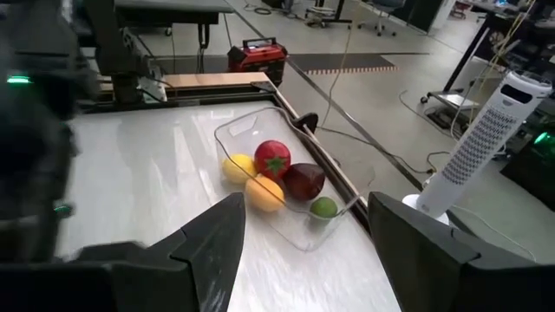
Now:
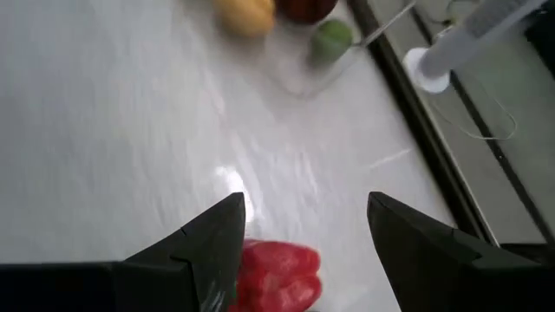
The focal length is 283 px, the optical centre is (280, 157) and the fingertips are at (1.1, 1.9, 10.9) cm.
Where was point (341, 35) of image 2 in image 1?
[328, 208]
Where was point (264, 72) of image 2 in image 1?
[280, 235]
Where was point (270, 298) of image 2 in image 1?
out of view
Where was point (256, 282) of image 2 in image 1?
out of view
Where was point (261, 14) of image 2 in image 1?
[275, 199]
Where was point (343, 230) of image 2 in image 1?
out of view
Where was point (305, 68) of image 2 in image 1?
[308, 230]
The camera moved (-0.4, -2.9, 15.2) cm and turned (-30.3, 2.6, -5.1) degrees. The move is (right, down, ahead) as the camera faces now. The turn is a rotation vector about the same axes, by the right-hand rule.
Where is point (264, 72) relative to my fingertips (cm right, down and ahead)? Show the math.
Same point in image 1: (280, 235)
Lens distortion: small
With the camera's turn undone = (280, 235) rotated by (30.3, -2.6, 5.1) degrees = (267, 81)
Parallax in y = 81 - 72 = 9 px, too small to triangulate
Depth ≈ 32.4 cm
Right of the camera = (x - centre x) · depth / focal length = (264 - 280) · 32.4 / 283 = -1.8 cm
Down from the camera = (y - centre y) · depth / focal length = (72 - 157) · 32.4 / 283 = -9.7 cm
From the fingertips = (right, down, depth) - fingertips = (-1.8, -9.7, 32.4) - (1.1, 1.9, 10.9) = (-2.9, -11.6, 21.5) cm
Would the fingertips close on that exact spot? no
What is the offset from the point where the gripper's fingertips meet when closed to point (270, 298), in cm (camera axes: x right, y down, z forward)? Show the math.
Same point in image 1: out of view, so can't triangulate
Depth ≈ 19.2 cm
Right of the camera = (x - centre x) · depth / focal length = (270 - 280) · 19.2 / 283 = -0.7 cm
Down from the camera = (y - centre y) · depth / focal length = (298 - 157) · 19.2 / 283 = 9.6 cm
From the fingertips = (right, down, depth) - fingertips = (-0.7, 9.6, 19.2) - (1.1, 1.9, 10.9) = (-1.8, 7.7, 8.3) cm
Would the fingertips close on that exact spot? no
